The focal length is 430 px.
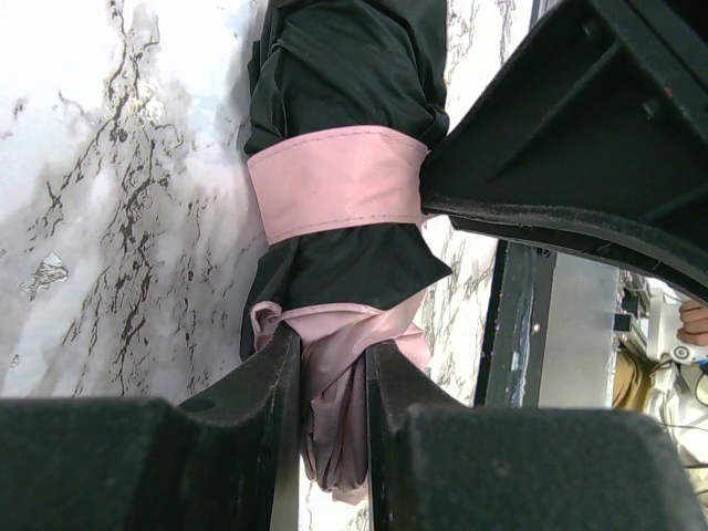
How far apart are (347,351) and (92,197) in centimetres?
7.9

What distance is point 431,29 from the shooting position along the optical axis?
6.05 inches

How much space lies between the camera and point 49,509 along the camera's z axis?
2.9 cm

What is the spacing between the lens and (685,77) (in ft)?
0.294

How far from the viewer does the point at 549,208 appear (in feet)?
0.387

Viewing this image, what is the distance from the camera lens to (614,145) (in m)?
0.110

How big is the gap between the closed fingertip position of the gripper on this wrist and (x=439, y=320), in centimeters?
13.2

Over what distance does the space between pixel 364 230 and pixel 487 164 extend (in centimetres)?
4.5

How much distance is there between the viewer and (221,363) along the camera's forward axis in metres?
0.148

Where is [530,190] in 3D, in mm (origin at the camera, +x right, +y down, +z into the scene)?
(50, -23, 124)

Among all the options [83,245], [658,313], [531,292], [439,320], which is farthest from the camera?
[658,313]

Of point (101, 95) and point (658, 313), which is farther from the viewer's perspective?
point (658, 313)

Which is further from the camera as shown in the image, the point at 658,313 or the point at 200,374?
the point at 658,313

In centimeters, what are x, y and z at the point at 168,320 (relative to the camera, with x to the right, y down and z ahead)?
(-5.8, 1.5, 13.3)

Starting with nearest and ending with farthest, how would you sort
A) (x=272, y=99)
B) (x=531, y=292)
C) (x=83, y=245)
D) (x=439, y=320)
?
(x=83, y=245)
(x=272, y=99)
(x=439, y=320)
(x=531, y=292)

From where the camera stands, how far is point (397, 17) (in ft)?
0.462

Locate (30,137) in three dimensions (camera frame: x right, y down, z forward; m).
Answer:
(-0.079, -0.032, 0.104)

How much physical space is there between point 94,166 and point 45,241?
0.92 inches

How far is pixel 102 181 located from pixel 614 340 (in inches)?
33.09

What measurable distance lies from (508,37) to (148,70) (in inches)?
11.94

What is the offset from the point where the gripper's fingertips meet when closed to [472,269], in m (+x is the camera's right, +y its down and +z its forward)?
(0.087, -0.020, 0.152)

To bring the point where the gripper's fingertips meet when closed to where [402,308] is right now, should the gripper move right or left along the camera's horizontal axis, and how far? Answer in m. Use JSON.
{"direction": "right", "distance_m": 0.019}

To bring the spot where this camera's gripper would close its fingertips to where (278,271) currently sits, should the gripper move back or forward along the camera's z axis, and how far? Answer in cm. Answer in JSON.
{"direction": "back", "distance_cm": 2.0}

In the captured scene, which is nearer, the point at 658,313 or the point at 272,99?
the point at 272,99

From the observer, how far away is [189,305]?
0.452ft

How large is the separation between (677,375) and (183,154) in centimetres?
127.6

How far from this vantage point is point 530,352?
39.9cm
